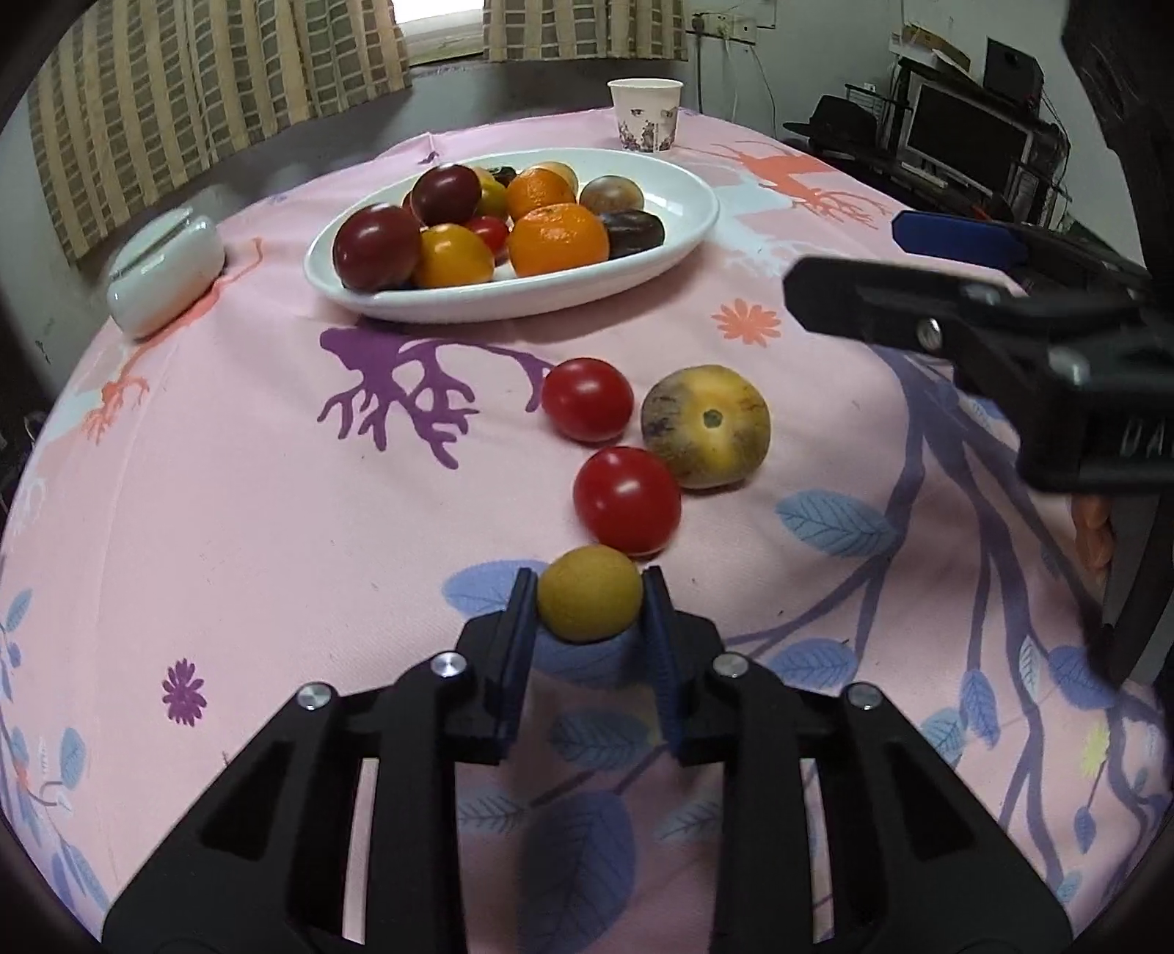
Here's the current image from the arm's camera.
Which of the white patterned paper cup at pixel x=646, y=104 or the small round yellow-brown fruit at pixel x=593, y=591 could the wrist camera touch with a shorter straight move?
The small round yellow-brown fruit
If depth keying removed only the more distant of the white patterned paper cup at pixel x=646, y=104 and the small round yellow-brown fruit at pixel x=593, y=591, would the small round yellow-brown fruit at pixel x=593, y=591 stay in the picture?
Yes
